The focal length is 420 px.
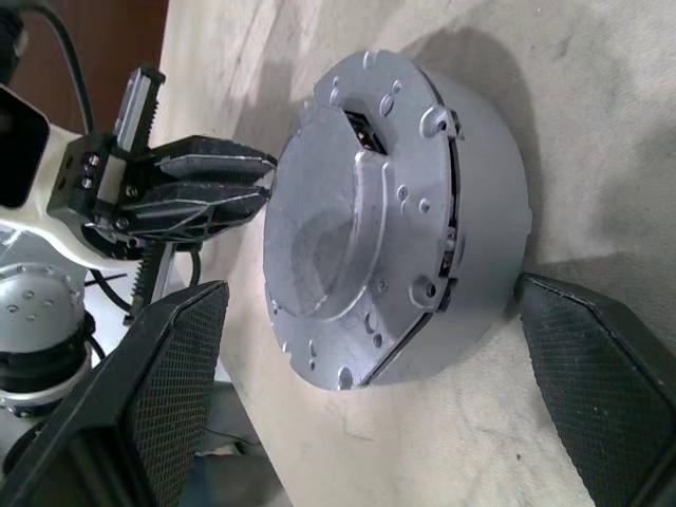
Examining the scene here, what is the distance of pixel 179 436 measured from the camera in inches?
2.78

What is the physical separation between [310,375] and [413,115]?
7.4 cm

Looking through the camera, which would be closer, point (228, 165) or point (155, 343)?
point (155, 343)

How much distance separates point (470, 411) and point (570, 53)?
0.301 ft

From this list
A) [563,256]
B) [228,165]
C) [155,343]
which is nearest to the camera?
[155,343]

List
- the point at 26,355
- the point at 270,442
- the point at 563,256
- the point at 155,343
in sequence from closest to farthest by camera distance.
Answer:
the point at 155,343, the point at 563,256, the point at 270,442, the point at 26,355

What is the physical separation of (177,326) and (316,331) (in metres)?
0.051

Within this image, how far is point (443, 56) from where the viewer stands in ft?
0.420

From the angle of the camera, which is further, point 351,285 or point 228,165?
point 228,165

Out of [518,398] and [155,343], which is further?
[518,398]

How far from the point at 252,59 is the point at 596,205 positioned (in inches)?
8.71

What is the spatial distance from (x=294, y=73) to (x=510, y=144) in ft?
0.472

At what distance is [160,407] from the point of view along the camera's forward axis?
65 millimetres

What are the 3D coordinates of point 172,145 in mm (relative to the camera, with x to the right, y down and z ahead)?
(-66, -44, 170)

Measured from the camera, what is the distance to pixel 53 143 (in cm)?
17.3

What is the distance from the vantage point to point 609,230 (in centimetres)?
8.7

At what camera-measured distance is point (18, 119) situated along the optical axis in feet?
0.520

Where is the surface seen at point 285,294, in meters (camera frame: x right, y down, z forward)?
(-0.015, 0.013, 0.130)

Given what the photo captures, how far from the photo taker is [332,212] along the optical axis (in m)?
0.109

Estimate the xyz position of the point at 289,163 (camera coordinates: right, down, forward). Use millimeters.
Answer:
(-14, -29, 133)

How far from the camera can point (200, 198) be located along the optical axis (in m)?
0.150

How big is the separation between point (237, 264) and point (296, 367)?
13.4 cm

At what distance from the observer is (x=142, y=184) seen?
17.4 centimetres
